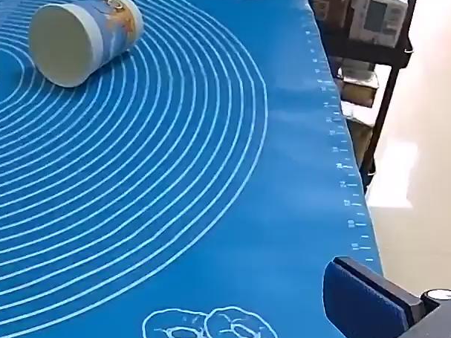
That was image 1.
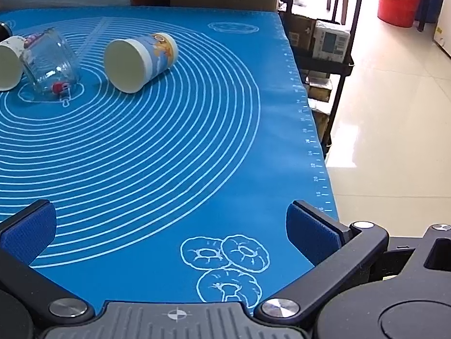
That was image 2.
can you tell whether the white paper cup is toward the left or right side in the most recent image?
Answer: left
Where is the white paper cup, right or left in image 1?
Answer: left
